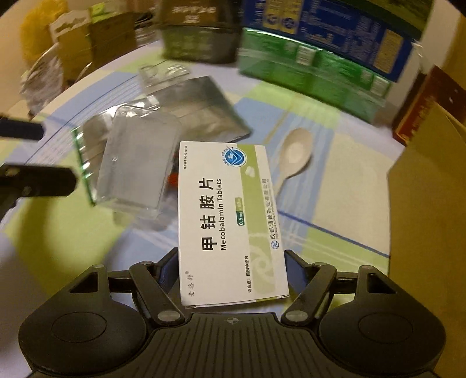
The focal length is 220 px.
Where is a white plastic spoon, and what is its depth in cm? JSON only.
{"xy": [296, 147], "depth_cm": 22.8}
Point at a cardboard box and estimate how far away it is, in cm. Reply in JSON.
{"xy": [371, 46], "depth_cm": 21.3}
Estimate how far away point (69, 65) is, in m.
0.691
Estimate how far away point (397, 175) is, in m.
0.210
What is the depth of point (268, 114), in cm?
28.0
